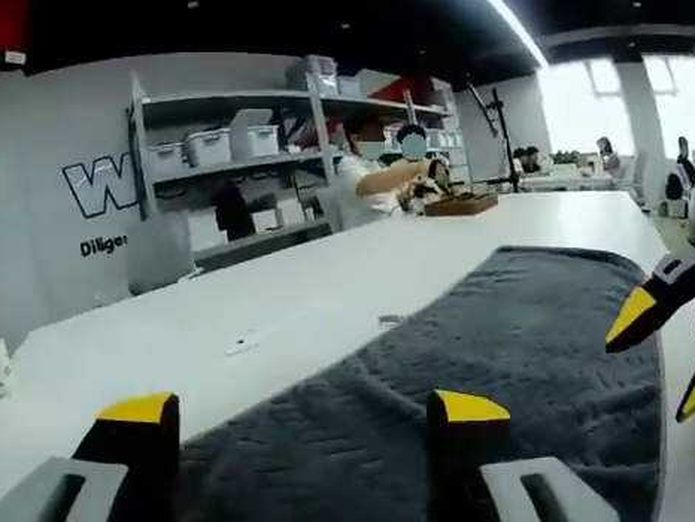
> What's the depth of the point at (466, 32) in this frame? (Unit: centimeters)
323.1
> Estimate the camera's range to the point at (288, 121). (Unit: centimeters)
308.8
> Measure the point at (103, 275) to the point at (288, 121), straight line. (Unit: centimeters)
237.1
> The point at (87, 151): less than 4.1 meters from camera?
yes
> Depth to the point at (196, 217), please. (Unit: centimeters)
219.5
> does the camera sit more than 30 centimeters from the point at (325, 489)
no
